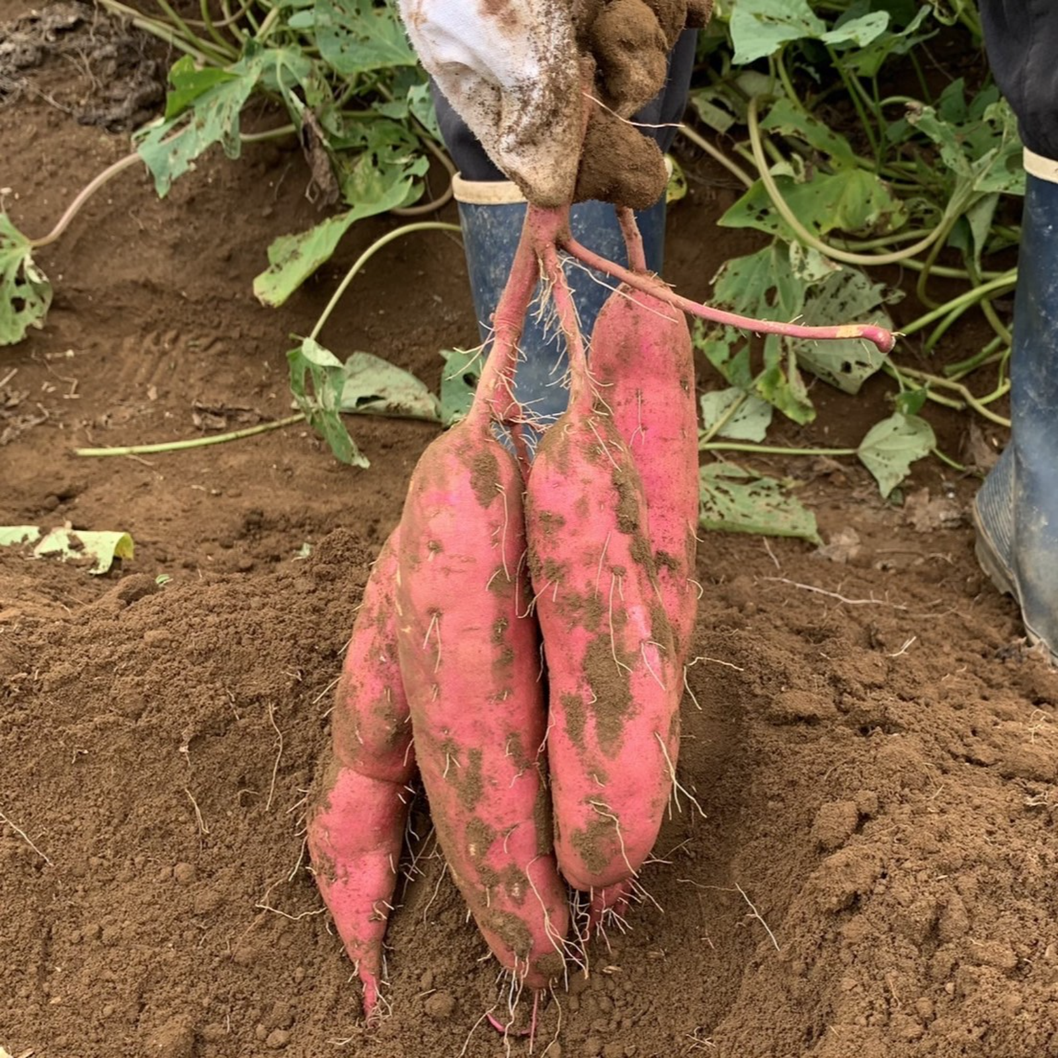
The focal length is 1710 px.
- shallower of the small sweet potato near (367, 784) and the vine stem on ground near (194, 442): the small sweet potato
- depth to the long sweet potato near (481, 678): 67.2 cm
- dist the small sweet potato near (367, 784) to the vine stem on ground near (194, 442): 38.7 cm
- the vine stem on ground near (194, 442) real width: 0.5 cm
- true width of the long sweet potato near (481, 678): 5.3 cm
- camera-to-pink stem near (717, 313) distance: 65.8 cm
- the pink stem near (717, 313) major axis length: 13.3 cm
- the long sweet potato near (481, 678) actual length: 29.1 cm
